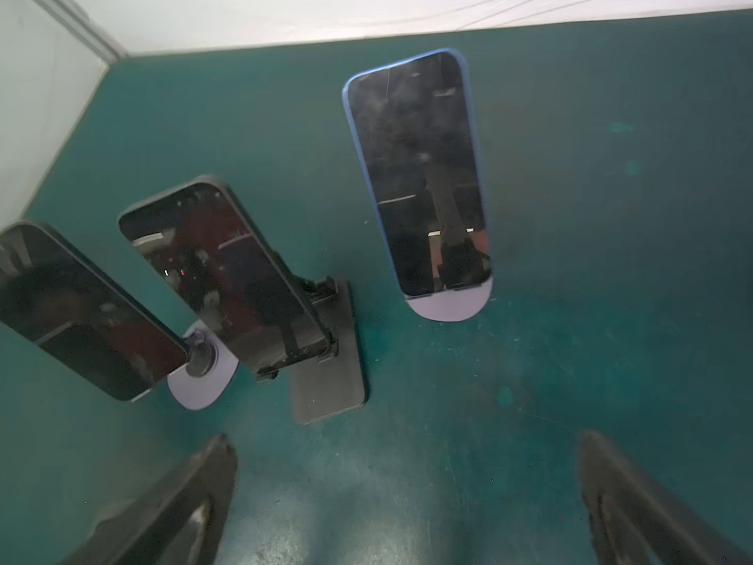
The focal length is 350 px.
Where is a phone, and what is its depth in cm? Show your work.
Pixel: (23, 276)
Endpoints: (43, 349), (97, 269)
Span in pixels = sqrt((97 - 43)^2 + (349 - 269)^2) = 97 px
Actual span ≈ 7.3 cm
Depth = focal length * actual span / span in pixels = 350 * 7.3 / 97 = 26.3 cm
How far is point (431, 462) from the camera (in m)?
0.272
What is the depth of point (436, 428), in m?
0.280
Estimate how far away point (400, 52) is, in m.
0.449
